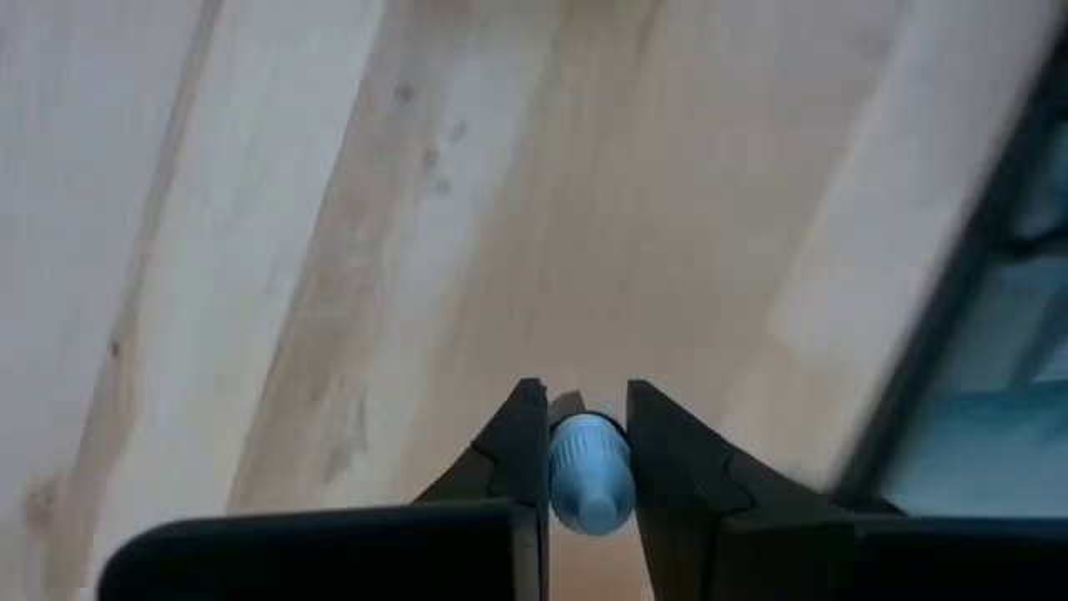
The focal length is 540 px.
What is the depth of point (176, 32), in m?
0.15
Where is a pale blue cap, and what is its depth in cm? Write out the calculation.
Position in the image: (588, 471)
Opposite edges: (588, 412), (594, 534)
Apparent size = √((594 − 588)² + (534 − 412)²) = 122 px
Physical size ≈ 1.9 cm
Distance = focal length × physical size / apparent size = 540 × 1.9 / 122 = 8.4 cm
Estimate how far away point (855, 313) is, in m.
0.17
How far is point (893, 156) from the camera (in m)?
0.16
